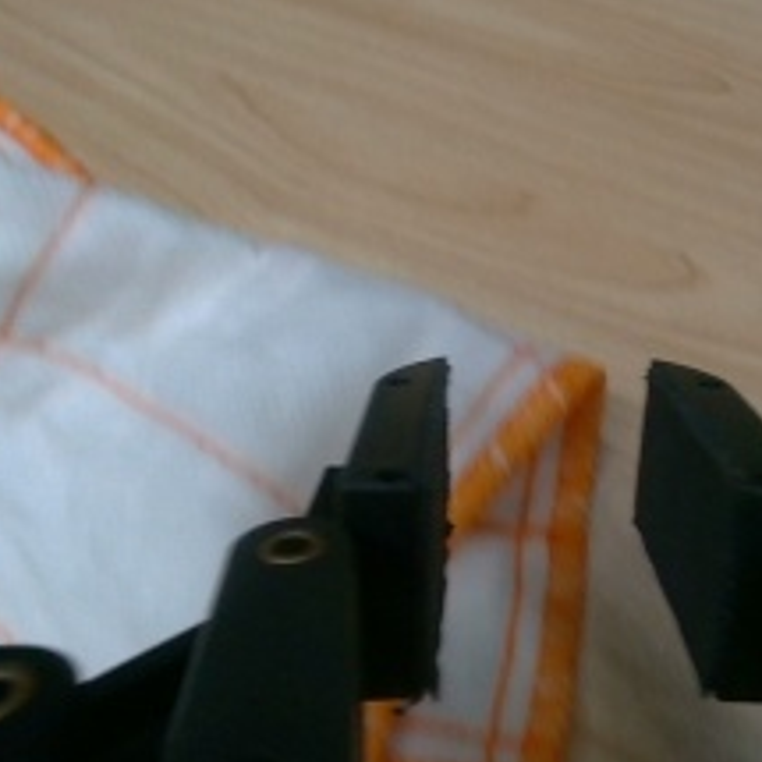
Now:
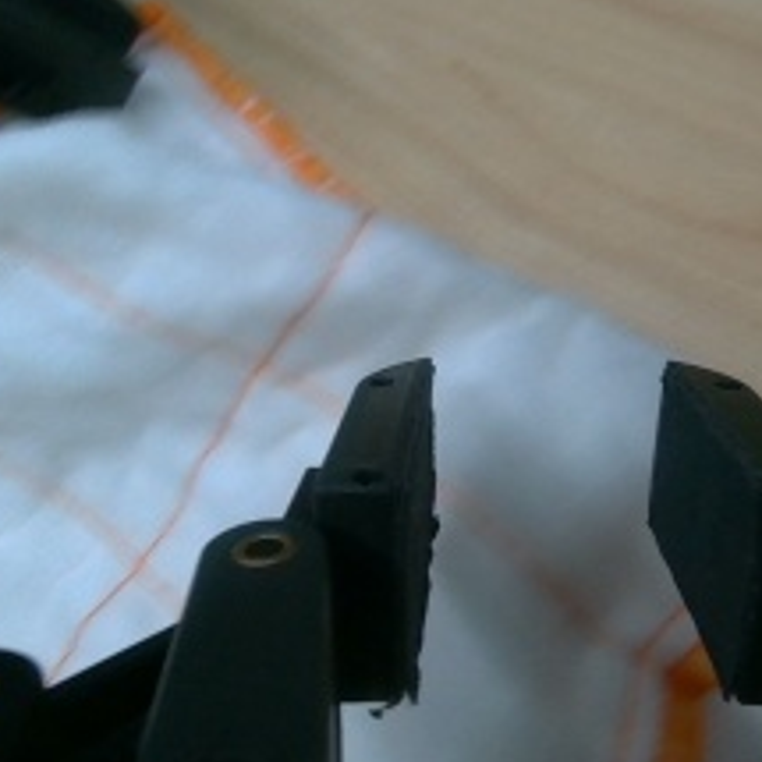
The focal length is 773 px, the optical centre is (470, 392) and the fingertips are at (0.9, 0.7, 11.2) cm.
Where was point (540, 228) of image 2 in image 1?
[295, 215]
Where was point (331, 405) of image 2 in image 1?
[79, 366]
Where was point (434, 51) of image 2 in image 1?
[201, 68]
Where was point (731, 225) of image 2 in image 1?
[464, 203]
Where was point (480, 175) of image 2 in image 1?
[241, 173]
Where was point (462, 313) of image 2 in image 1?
[194, 272]
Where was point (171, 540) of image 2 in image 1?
out of view
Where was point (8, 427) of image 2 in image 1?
out of view
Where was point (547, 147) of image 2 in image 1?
[304, 146]
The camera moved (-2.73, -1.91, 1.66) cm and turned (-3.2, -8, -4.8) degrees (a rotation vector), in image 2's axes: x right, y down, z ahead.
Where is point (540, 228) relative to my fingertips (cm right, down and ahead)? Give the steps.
Match in image 1: (295, 215)
Lens distortion: small
With the camera's turn undone = (295, 215) rotated by (3.2, 8, 4.8) degrees = (421, 163)
Shift in x = 421 - 540 = -119 px
Pixels from centre = 421 - 470 = -49 px
Depth = (focal length · move right - pixels from centre · move ahead) / shift = (773 · (-2.73) - (-49) · 1.66) / (-119) = (-2110.29 - (-81.34)) / (-119) = -2028.95 / (-119) = 17.1 cm
Right of the camera = (x - centre x) · depth / focal length = (540 - 470) · 17.1 / 773 = 1.5 cm
Down from the camera = (y - centre y) · depth / focal length = (228 - 392) · 17.1 / 773 = -3.6 cm
From the fingertips = (right, down, depth) - fingertips = (1.5, -3.6, 17.1) - (0.9, 0.7, 11.2) = (0.6, -4.3, 5.9) cm
Between the fingers? no
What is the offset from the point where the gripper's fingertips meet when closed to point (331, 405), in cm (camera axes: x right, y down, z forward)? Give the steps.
Match in image 1: (79, 366)
Lens distortion: small
With the camera's turn undone = (79, 366) rotated by (3.2, 8, 4.8) degrees = (210, 299)
Shift in x = 210 - 331 = -121 px
Pixels from centre = 210 - 470 = -260 px
Depth = (focal length · move right - pixels from centre · move ahead) / shift = (773 · (-2.73) - (-260) · 1.66) / (-121) = (-2110.29 - (-431.6)) / (-121) = -1678.69 / (-121) = 13.9 cm
Right of the camera = (x - centre x) · depth / focal length = (331 - 470) · 13.9 / 773 = -2.5 cm
Down from the camera = (y - centre y) · depth / focal length = (405 - 392) · 13.9 / 773 = 0.2 cm
From the fingertips = (right, down, depth) - fingertips = (-2.5, 0.2, 13.9) - (0.9, 0.7, 11.2) = (-3.4, -0.5, 2.7) cm
Between the fingers? no
